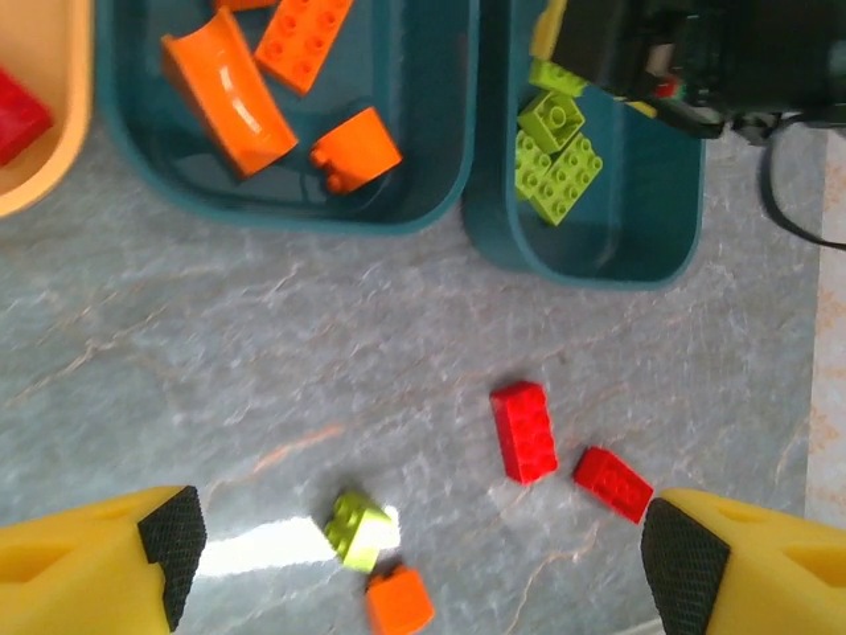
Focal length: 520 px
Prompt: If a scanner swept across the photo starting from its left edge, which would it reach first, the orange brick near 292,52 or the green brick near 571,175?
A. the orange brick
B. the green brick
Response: A

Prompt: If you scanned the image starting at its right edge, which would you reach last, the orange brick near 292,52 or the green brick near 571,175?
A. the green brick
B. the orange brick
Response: B

